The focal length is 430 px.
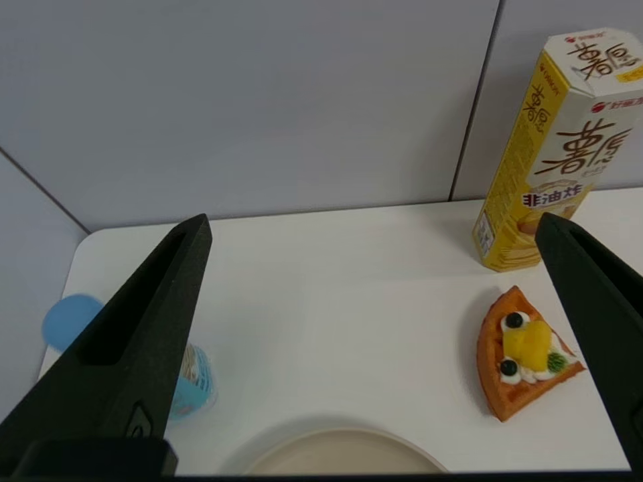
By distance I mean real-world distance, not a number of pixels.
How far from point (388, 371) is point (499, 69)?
268 mm

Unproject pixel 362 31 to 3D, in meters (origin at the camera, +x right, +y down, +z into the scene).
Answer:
(0.029, -0.148, 0.303)

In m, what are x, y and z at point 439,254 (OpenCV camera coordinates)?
(0.122, 0.014, 0.440)

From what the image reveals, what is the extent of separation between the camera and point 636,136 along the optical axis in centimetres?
39.7

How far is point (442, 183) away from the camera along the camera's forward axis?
45.0 cm

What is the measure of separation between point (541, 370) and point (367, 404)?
0.14 metres

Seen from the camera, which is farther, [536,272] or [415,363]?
[536,272]

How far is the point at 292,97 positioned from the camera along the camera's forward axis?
35.3cm

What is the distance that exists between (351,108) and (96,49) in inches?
7.53

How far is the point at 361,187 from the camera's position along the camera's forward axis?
1.480 ft

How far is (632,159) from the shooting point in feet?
1.40

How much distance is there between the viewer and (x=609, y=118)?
0.834 ft

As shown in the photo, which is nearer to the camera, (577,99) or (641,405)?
(641,405)

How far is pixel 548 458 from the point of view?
331 mm

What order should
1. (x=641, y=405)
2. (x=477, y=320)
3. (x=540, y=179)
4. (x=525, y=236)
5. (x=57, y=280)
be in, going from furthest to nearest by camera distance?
(x=57, y=280), (x=477, y=320), (x=525, y=236), (x=540, y=179), (x=641, y=405)

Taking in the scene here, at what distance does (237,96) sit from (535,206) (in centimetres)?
25.1

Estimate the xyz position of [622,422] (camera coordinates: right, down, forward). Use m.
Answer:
(0.059, 0.035, 0.080)

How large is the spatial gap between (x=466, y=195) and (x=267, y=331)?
257 millimetres

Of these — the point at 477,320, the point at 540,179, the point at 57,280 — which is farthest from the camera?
the point at 57,280

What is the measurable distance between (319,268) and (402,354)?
121mm

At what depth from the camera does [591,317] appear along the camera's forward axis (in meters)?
0.09

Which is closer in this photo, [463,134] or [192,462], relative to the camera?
[192,462]

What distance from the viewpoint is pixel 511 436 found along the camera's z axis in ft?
1.13
